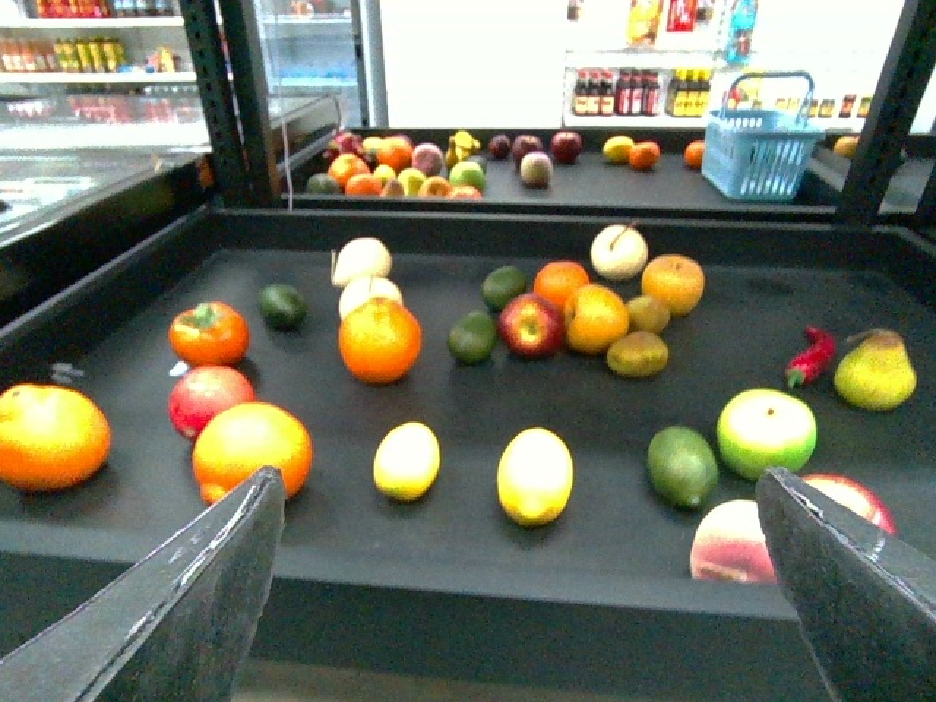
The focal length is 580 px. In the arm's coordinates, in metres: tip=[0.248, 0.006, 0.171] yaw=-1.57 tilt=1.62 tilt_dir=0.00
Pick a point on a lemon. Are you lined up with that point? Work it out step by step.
Lemon: at (407, 457)
Where the gripper would land if it went straight down: below the picture
Error right in the picture ≈ -0.070 m
Error up in the picture ≈ 0.346 m
Picture right, in the arm's axes = (cos(yaw), sin(yaw)) = (cos(-1.57), sin(-1.57)) = (0.001, -1.000)
Picture up, in the arm's axes = (-sin(yaw), cos(yaw)) = (1.000, 0.001)
Move = error right × picture right + error up × picture up = -0.070 × (0.001, -1.000) + 0.346 × (1.000, 0.001) = (0.346, 0.070) m
Goal = tip + move = (0.248, 0.006) + (0.346, 0.070) = (0.594, 0.076) m
Distance to move = √(0.346² + 0.070²) = 0.353 m
Lined up (within 0.02 m)? 0.353 ≥ 0.02, so no
